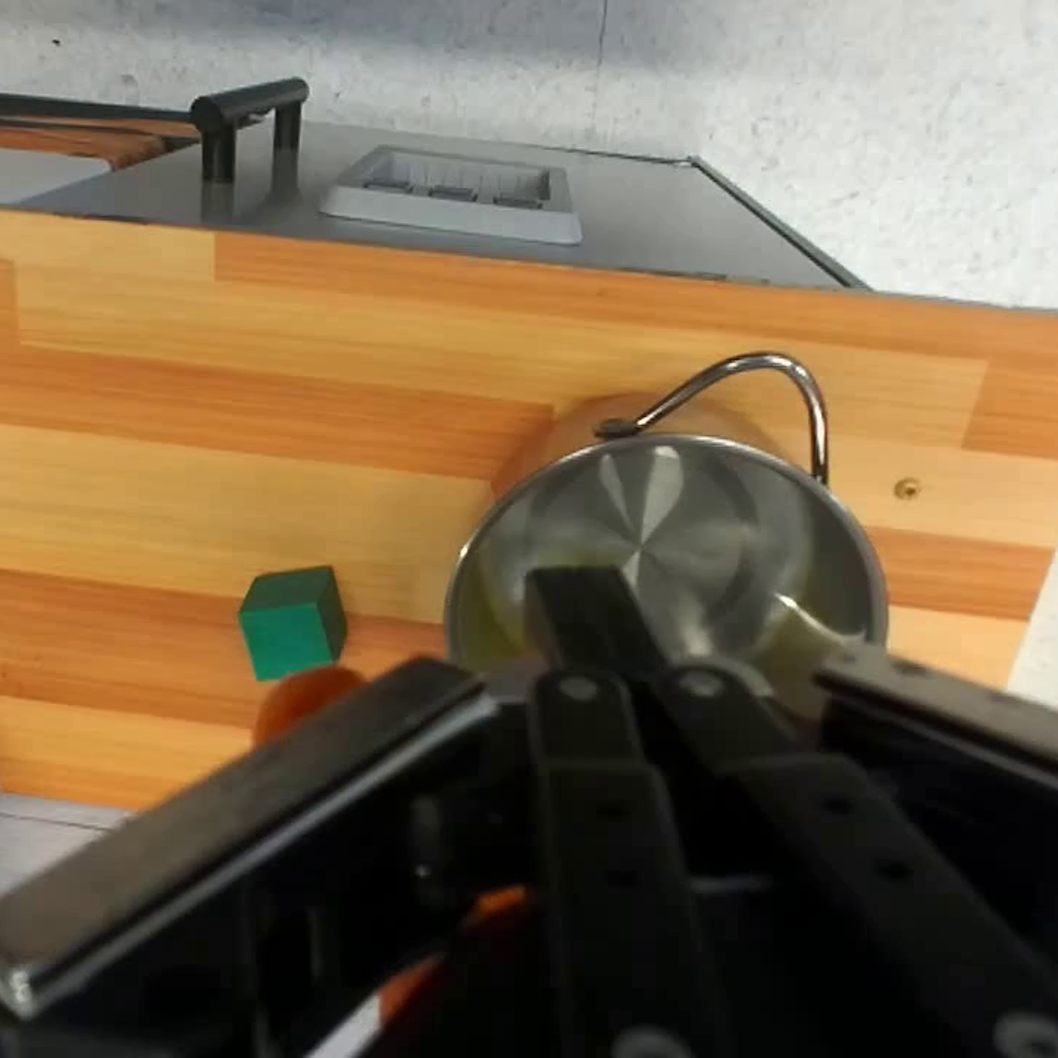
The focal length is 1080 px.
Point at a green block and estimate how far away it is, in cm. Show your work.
Position in the image: (293, 619)
Edges: (242, 633), (341, 609)
Span in pixels = sqrt((341 - 242)^2 + (633 - 609)^2) = 102 px
Actual span ≈ 3.5 cm
Depth = focal length * actual span / span in pixels = 1080 * 3.5 / 102 = 37.1 cm
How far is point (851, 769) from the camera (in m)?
0.10
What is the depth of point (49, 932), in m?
0.09
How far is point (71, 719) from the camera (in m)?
0.43
